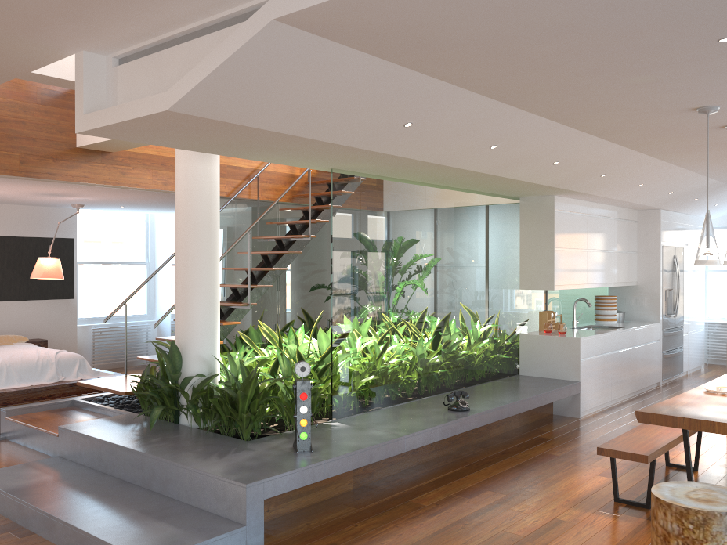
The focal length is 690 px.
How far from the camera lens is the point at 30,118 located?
579cm

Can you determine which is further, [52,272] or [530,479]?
[52,272]

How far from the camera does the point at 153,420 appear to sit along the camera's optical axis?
4858mm

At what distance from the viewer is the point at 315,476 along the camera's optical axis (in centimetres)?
409

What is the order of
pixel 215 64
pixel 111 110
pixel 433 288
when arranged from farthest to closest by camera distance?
pixel 433 288, pixel 111 110, pixel 215 64

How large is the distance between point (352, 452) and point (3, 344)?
592 cm

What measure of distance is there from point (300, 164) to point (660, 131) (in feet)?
8.76

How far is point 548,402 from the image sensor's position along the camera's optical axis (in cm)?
645

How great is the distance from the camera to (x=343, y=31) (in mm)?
2940

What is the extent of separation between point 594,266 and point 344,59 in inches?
217

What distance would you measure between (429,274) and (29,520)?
3596 millimetres

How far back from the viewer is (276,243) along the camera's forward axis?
7.33m

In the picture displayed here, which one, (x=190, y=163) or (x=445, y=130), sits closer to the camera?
(x=445, y=130)

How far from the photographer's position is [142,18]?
3288 mm

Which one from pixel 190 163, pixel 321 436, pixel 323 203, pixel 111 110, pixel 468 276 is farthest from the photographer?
pixel 323 203

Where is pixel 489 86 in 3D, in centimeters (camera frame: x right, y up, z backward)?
(69, 103, -384)

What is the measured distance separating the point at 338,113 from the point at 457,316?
126 inches

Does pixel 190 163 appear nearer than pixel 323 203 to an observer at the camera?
Yes

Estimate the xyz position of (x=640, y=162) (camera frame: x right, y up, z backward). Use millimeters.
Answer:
(2547, 1012, -6386)

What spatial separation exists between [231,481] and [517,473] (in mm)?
2330

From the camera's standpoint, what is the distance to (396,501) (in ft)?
14.8

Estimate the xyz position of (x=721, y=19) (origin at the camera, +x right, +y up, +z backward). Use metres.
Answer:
(1.44, 1.02, -2.79)

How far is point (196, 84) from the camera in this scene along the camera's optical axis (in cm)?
312
